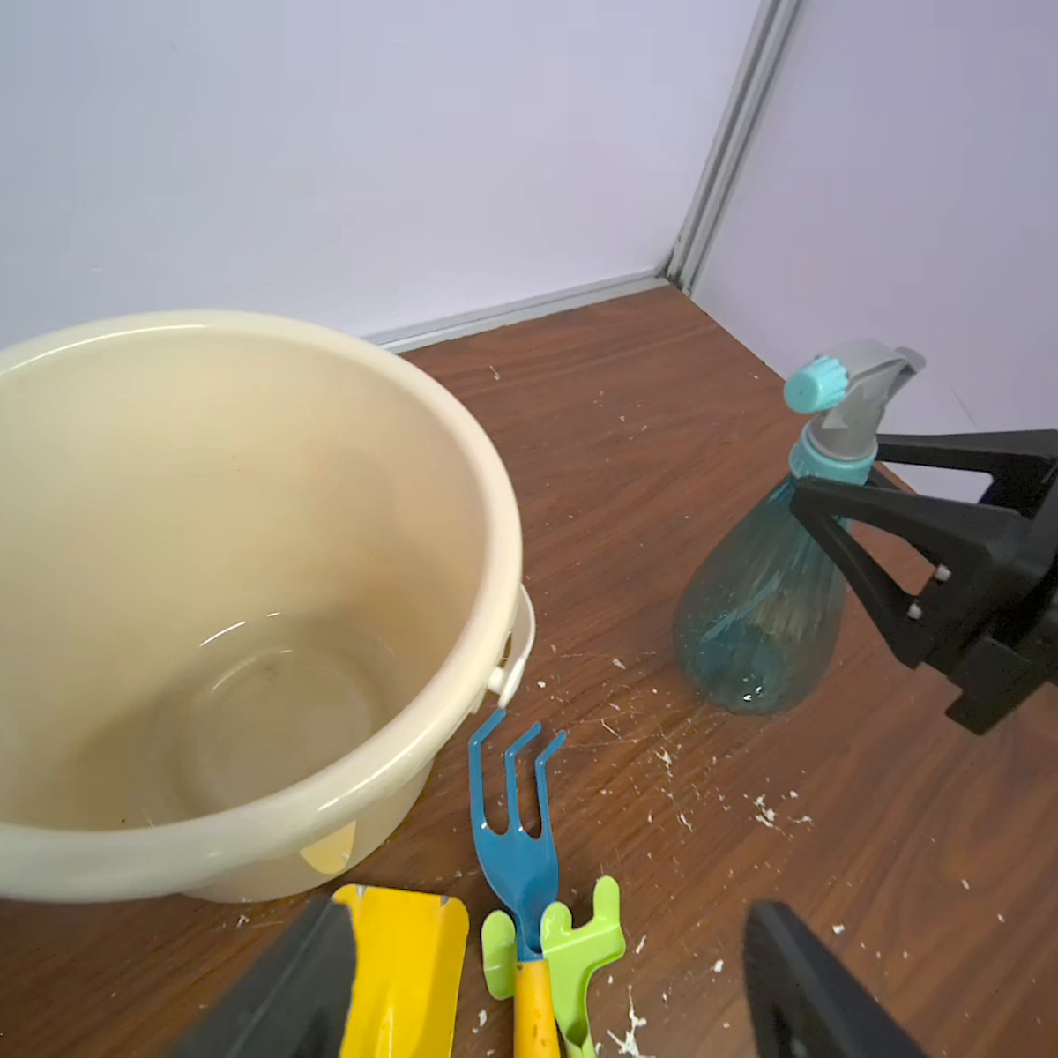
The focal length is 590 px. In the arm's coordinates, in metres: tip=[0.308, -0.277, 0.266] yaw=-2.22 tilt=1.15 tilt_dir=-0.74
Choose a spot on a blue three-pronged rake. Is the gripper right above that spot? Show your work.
Blue three-pronged rake: pixel (518, 861)
Going straight down, the gripper lands at: (442, 1018)
Error right in the image ~ 0.031 m
Error up in the image ~ 0.060 m
Image right, in the arm's axes = (cos(yaw), sin(yaw)) = (cos(-2.22), sin(-2.22)) = (-0.605, -0.797)
Image up, in the arm's axes = (-sin(yaw), cos(yaw)) = (0.797, -0.605)
Move = error right * image right + error up * image up = 0.031 * (-0.605, -0.797) + 0.060 * (0.797, -0.605) = (0.029, -0.061) m
Goal = tip + move = (0.308, -0.277) + (0.029, -0.061) = (0.337, -0.338) m
Distance to move = sqrt(0.029**2 + (-0.061)**2) = 0.068 m
Lined up (within 0.02 m)? 0.068 >= 0.02, so no
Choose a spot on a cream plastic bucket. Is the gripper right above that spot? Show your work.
Cream plastic bucket: pixel (137, 619)
Going straight down, the gripper lands at: (442, 1018)
Error right in the image ~ -0.170 m
Error up in the image ~ 0.147 m
Image right, in the arm's axes = (cos(yaw), sin(yaw)) = (cos(-2.22), sin(-2.22)) = (-0.605, -0.797)
Image up, in the arm's axes = (-sin(yaw), cos(yaw)) = (0.797, -0.605)
Move = error right * image right + error up * image up = -0.170 * (-0.605, -0.797) + 0.147 * (0.797, -0.605) = (0.220, 0.047) m
Goal = tip + move = (0.308, -0.277) + (0.220, 0.047) = (0.528, -0.230) m
Distance to move = sqrt(0.220**2 + 0.047**2) = 0.225 m
Lined up (within 0.02 m)? 0.225 >= 0.02, so no
